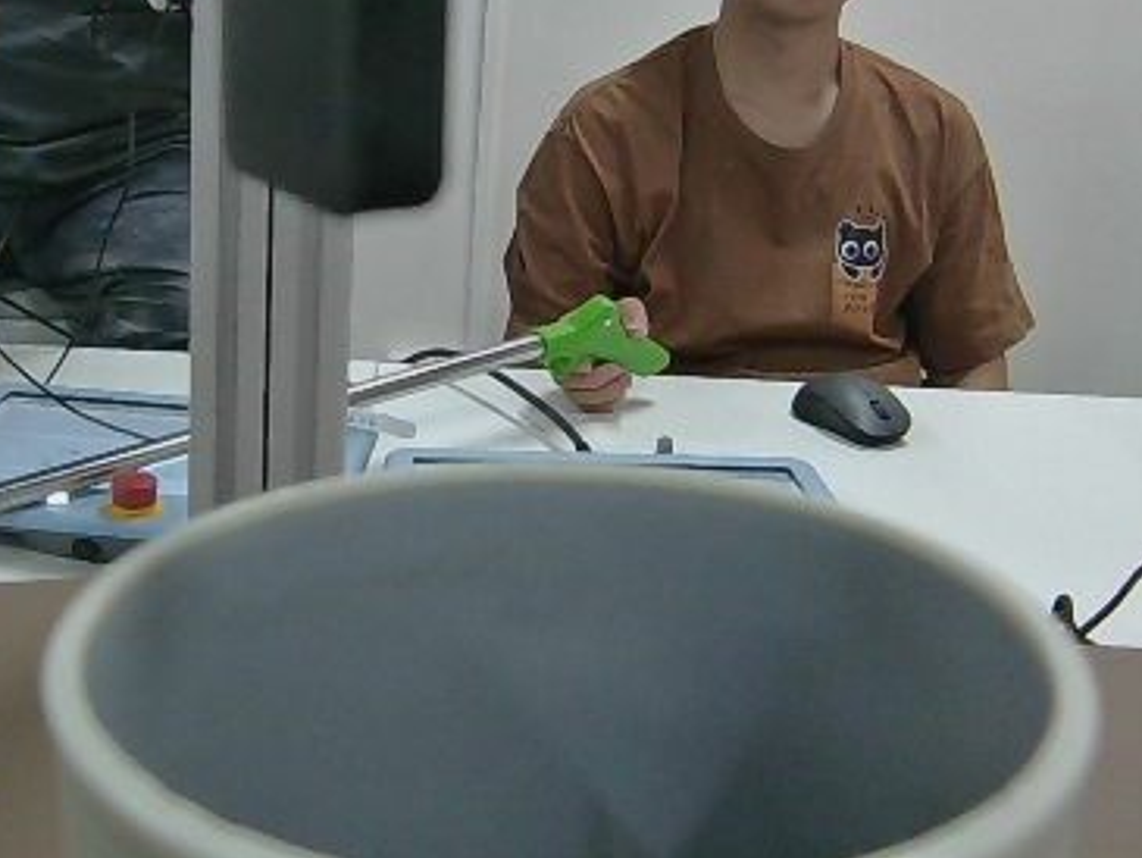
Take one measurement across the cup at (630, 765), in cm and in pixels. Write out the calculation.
True size ≈ 8.1 cm
Edges: (61, 765), (1090, 765)
Size in pixels = 1090 − 61 = 1029 px
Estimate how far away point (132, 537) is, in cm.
85.4
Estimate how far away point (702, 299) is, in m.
1.46
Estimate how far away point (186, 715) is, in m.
0.14
